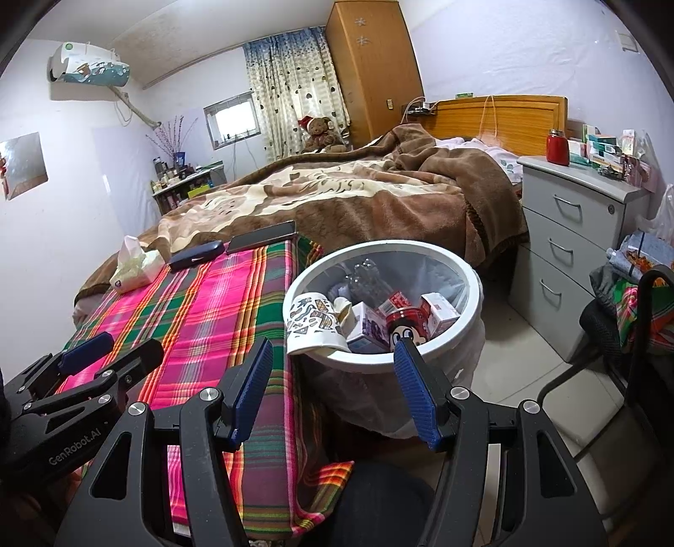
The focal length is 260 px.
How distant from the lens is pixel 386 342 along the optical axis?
1.026ft

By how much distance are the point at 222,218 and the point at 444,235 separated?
0.858 metres

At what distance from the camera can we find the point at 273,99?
2.180 metres

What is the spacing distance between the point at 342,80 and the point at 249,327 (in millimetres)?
2700

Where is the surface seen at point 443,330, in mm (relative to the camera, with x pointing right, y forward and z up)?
(137, 289, -61)

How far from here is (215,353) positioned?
0.279 metres

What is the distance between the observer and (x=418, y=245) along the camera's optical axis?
0.373m

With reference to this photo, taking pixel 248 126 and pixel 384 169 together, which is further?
pixel 248 126

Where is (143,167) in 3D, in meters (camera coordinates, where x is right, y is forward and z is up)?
(-1.903, 1.953, 1.144)

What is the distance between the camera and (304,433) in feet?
0.690

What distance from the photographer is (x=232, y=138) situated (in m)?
2.417

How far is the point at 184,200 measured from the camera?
2379 mm

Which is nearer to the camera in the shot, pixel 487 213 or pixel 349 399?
pixel 349 399

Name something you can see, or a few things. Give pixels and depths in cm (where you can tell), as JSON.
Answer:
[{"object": "patterned paper cup", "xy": [314, 326], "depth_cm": 25.3}, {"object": "white round bin", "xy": [379, 364], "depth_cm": 21.3}, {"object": "black chair", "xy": [624, 358]}]

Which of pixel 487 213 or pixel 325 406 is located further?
pixel 487 213

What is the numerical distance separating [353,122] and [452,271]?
2434 mm

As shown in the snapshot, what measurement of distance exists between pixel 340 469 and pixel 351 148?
283.8cm

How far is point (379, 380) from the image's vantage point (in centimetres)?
23.3
